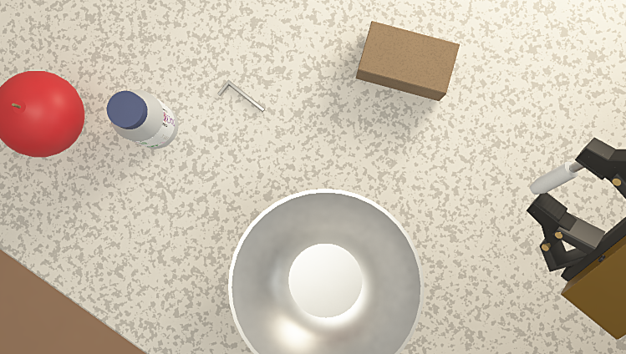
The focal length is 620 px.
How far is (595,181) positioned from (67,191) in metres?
0.495

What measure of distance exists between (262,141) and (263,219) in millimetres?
89

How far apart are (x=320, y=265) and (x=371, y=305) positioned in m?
0.059

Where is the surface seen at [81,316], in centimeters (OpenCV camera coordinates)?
(-44.4, 26.9, 117.2)

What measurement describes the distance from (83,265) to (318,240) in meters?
0.223

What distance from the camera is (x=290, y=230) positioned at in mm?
561

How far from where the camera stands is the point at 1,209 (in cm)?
58.2

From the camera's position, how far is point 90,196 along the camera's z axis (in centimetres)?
58.2

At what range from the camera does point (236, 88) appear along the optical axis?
1.911ft

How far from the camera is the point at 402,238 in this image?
526mm

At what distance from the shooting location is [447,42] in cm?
54.9

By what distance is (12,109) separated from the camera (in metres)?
0.515

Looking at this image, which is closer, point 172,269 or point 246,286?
point 246,286

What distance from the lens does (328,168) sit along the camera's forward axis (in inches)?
22.81

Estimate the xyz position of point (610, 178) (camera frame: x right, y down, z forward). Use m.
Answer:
(0.166, 0.001, 0.348)

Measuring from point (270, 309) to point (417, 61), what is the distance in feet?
0.848

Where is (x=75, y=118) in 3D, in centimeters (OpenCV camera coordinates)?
(-21.1, -5.2, 54.1)

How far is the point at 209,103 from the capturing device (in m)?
0.586

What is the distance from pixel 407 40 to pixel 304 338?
283 millimetres
